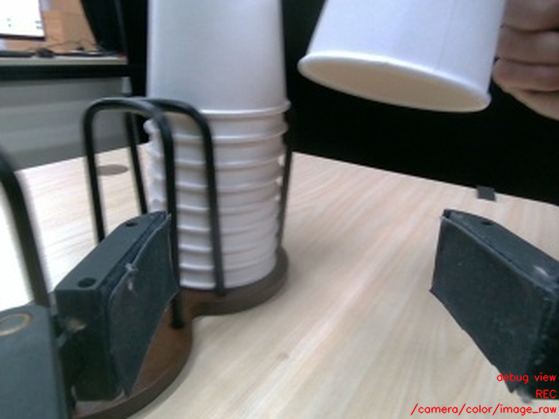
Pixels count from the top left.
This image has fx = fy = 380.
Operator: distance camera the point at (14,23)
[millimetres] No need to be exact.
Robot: 1433
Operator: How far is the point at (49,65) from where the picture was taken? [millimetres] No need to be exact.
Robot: 1218
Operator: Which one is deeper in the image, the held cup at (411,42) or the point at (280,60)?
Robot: point at (280,60)
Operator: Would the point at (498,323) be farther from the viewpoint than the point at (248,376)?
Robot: Nope.
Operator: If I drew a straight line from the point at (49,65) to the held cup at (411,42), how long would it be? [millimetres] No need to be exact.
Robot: 1407
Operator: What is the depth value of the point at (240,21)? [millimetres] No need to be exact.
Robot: 188
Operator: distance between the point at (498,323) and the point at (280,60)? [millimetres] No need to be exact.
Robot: 178
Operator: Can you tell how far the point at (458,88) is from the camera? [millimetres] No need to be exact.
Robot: 154
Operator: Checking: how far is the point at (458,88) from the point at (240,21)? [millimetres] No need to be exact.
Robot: 107
